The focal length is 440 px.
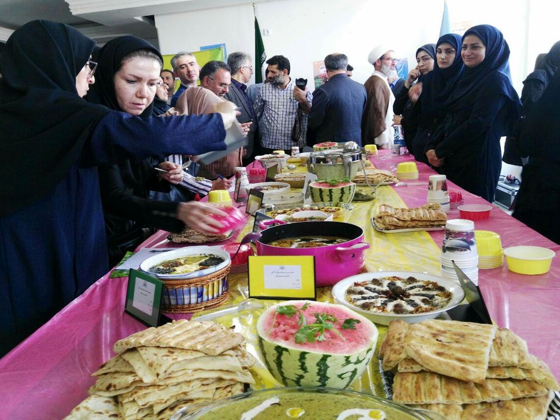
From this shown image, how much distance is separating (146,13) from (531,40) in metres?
6.98

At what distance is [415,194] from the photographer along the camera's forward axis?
8.59 feet

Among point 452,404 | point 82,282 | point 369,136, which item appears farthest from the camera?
point 369,136

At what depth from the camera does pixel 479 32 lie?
3.44 metres

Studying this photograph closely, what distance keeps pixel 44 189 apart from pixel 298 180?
1761 millimetres

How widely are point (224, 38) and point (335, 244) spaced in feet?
27.4

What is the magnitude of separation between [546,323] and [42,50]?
1700 millimetres

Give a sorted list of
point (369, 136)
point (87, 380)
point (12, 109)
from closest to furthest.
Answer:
point (87, 380)
point (12, 109)
point (369, 136)

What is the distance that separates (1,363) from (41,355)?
87mm

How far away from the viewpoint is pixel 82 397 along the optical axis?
34.1 inches

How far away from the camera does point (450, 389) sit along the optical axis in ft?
2.24

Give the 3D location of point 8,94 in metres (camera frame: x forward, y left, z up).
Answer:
(1.44, 0.92, 0.39)

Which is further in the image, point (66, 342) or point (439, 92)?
point (439, 92)

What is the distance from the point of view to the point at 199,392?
2.40ft

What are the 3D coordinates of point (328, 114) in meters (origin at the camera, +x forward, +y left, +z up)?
(5.46, -0.61, 1.19)

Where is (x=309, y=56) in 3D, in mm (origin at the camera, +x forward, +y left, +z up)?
(8428, -573, 2945)

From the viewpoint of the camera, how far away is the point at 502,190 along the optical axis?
5.91 meters

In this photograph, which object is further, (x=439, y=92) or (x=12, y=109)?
(x=439, y=92)

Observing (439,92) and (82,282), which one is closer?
(82,282)

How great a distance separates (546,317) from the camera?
3.58ft

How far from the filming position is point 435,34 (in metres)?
7.92

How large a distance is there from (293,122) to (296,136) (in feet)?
0.69

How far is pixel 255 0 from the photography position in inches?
326
